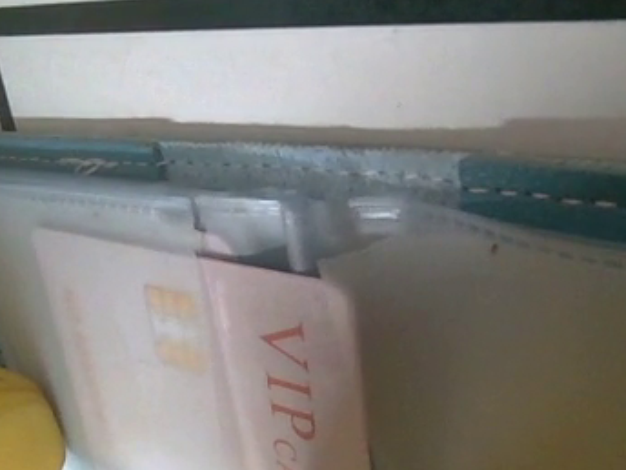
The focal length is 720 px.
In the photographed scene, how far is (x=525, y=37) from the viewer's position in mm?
64

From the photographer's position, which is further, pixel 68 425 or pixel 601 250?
pixel 68 425

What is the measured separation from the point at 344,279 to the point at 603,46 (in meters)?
0.034

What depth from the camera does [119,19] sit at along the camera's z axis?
94 mm

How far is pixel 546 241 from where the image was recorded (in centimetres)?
6.4

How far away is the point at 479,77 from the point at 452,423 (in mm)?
35

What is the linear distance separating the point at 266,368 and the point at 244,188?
0.021 metres

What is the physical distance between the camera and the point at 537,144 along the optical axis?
6.7 cm

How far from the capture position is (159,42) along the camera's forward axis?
9.2 cm

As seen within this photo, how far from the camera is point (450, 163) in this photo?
0.071 m

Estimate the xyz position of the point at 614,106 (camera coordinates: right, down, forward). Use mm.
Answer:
(26, -11, 61)

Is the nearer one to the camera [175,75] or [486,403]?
[486,403]

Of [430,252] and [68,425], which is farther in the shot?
[68,425]

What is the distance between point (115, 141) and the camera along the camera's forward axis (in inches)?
3.99

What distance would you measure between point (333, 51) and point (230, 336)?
3.5 cm

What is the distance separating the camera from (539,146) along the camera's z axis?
0.067m

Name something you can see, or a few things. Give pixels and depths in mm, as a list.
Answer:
- white credit card (193,372): 93 mm

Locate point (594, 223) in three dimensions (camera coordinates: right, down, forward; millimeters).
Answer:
(24, -1, 61)
